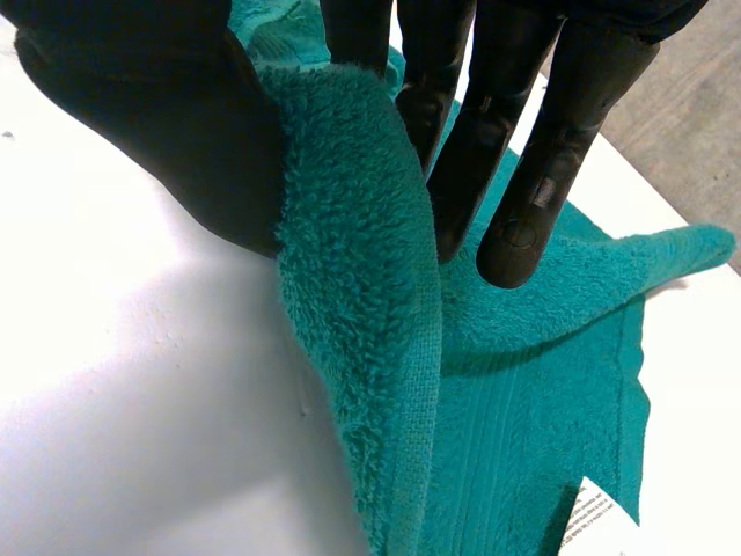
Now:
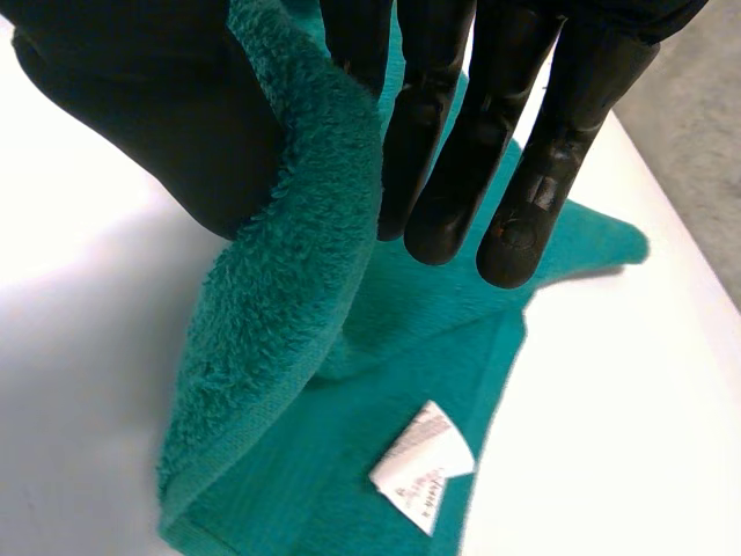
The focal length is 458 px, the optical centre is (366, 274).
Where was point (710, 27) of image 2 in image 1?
[723, 82]
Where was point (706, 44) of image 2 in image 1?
[723, 98]
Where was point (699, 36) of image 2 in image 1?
[714, 91]
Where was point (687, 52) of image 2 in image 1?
[704, 108]
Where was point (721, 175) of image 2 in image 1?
out of view
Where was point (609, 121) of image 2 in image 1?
[637, 181]
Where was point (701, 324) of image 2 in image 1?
out of view
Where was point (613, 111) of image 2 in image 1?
[637, 171]
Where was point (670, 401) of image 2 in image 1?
out of view
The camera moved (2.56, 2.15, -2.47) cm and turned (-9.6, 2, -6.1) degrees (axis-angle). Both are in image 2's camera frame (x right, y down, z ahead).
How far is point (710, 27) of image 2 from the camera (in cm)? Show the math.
Match in image 1: (723, 82)
Lens distortion: small
Corrected for the turn = (723, 82) rotated by (9.6, -2, 6.1) degrees = (749, 33)
Parallax in x = 749 - 710 = 39 px
Pixels from centre = 749 - 366 = 383 px
Depth = (focal length * move right - pixels from centre * move ahead) / parallax = (458 * 2.56 - 383 * (-2.47)) / 39 = (1172.48 - (-946.01)) / 39 = 2118.49 / 39 = 54.3 cm
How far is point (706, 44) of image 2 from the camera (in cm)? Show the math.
Match in image 1: (723, 98)
Lens distortion: small
Corrected for the turn = (723, 98) rotated by (9.6, -2, 6.1) degrees = (745, 51)
Parallax in x = 745 - 706 = 39 px
Pixels from centre = 745 - 366 = 379 px
Depth = (focal length * move right - pixels from centre * move ahead) / parallax = (458 * 2.56 - 379 * (-2.47)) / 39 = (1172.48 - (-936.13)) / 39 = 2108.61 / 39 = 54.1 cm
